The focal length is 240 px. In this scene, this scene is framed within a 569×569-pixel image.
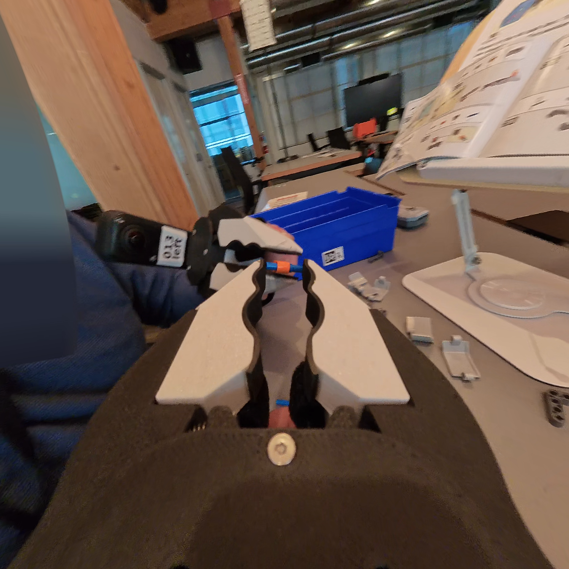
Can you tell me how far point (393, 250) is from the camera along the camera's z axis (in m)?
0.488

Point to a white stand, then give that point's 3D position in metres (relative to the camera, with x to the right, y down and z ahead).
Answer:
(492,308), at (0.259, 0.029, 0.297)

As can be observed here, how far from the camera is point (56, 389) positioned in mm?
220

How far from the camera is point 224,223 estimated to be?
22.2cm

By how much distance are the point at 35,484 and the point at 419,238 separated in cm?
63.1

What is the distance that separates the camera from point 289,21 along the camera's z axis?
14.889ft

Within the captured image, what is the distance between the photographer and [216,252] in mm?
234

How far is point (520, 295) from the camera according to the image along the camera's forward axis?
29.9 cm

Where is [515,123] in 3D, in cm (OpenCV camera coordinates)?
(21.6, -15.0, 22.3)

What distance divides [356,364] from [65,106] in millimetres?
772

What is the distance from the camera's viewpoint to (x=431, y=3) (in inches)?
175.63

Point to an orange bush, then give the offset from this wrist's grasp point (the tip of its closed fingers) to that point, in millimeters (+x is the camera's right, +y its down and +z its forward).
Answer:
(281, 267), offset (-2, 4, -5)

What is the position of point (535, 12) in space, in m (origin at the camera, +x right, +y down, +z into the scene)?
(0.265, -0.288, 0.253)

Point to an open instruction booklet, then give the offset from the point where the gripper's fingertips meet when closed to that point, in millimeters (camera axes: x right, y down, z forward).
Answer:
(492,108), offset (211, -164, 90)

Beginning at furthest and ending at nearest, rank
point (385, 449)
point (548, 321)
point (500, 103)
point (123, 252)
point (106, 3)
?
point (106, 3)
point (548, 321)
point (500, 103)
point (123, 252)
point (385, 449)

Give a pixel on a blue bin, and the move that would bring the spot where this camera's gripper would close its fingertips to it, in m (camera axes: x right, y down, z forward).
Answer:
(338, 228), offset (0.096, -0.086, 0.273)

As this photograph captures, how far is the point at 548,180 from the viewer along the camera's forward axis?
0.196 meters

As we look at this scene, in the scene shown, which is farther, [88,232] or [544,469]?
[88,232]

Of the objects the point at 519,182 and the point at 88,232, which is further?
the point at 88,232

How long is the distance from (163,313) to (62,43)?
564 mm

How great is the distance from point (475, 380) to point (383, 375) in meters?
0.241
